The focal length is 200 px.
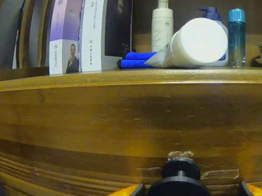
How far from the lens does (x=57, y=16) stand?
0.953ft

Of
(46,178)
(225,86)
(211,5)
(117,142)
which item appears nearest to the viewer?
(225,86)

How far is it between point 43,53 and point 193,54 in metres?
0.299

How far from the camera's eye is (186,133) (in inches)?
4.85

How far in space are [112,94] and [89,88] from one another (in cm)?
1.8

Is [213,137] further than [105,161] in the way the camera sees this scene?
No

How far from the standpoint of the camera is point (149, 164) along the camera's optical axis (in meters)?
0.135

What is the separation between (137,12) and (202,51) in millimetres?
405

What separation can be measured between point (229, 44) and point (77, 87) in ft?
1.057

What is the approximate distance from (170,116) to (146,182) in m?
0.064

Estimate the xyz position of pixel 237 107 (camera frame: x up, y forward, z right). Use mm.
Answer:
(-6, 110, 66)

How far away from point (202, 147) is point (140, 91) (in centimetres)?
6.0

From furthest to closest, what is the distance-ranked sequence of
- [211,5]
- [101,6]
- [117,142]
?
[211,5] → [101,6] → [117,142]

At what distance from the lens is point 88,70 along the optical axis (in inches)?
11.55

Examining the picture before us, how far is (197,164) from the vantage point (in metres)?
0.124

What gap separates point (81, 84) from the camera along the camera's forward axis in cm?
14.0

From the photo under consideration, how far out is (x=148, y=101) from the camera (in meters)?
0.127

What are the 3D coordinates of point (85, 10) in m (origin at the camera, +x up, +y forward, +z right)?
(0.155, 0.281, -0.083)

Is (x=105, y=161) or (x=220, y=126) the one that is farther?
(x=105, y=161)

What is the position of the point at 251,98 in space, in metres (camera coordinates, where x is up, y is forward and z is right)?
(0.001, 0.106, 0.074)

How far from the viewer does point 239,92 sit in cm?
10.8

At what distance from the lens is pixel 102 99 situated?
0.447 ft

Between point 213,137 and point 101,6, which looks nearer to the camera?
point 213,137
